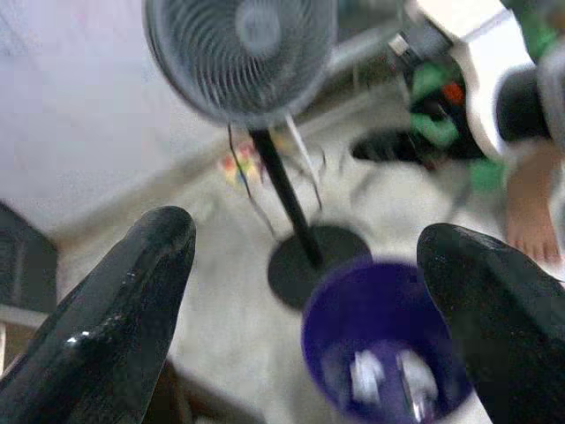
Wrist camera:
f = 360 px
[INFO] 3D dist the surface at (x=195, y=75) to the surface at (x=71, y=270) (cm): 105.4
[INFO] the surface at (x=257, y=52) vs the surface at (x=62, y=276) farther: surface at (x=62, y=276)
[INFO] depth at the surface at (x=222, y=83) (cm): 46.6
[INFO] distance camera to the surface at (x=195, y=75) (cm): 44.5
